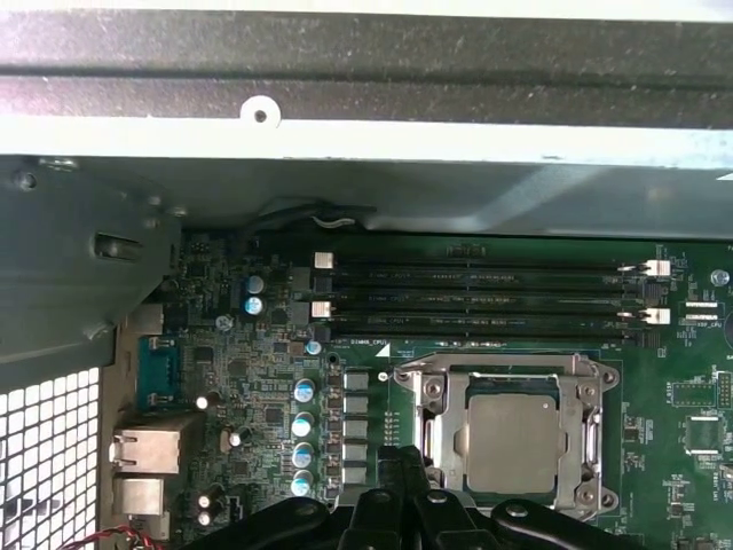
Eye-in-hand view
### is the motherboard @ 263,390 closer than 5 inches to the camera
No

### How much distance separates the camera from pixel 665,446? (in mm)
Around 207 millimetres.

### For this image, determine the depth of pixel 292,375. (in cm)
Estimated at 20.6 centimetres.

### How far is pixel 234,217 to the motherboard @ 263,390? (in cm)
Looks like 7.9 centimetres.

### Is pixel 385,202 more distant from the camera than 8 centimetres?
Yes

